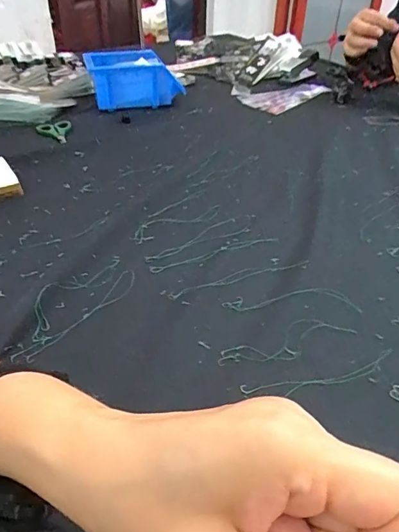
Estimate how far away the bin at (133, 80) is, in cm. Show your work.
Opposite edges: (94, 94), (183, 87)
Physical size across the line of sight ≈ 18.0 cm
Size in the image = sqrt((183 - 94)^2 + (94 - 87)^2) = 89 px
Focal length ≈ 430 px
Depth = focal length * physical size / size in the image = 430 * 18.0 / 89 = 87.0 cm
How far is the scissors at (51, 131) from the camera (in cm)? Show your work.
Opposite edges: (35, 128), (72, 128)
Physical size across the line of sight ≈ 6.5 cm
Size in the image = 72 - 35 = 37 px
Depth = focal length * physical size / size in the image = 430 * 6.5 / 37 = 75.5 cm
